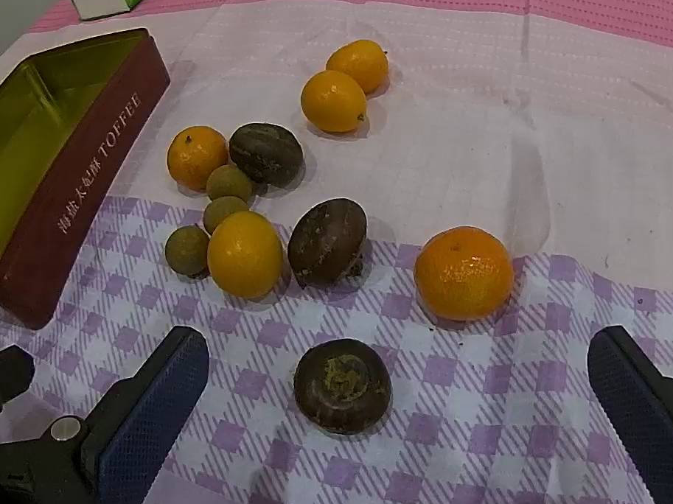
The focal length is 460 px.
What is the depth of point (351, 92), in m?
0.26
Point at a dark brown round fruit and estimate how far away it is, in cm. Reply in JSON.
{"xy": [329, 235], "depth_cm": 19.1}
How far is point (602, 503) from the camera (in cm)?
12.6
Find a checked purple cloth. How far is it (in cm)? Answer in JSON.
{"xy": [497, 461], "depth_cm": 15.2}
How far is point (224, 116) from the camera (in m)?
0.29
